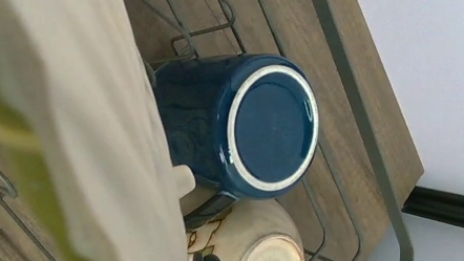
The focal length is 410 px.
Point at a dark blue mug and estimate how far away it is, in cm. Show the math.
Position in the image: (238, 114)
Edge pixels: (225, 57), (260, 198)
Size in the image = √((260 − 225)² + (198 − 57)²) = 145 px
Physical size ≈ 8.0 cm
Distance from the camera = focal length × physical size ÷ size in the image = 410 × 8.0 ÷ 145 = 22.6 cm
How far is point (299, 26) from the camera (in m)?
0.380
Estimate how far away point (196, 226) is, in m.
0.245
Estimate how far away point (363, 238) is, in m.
0.465
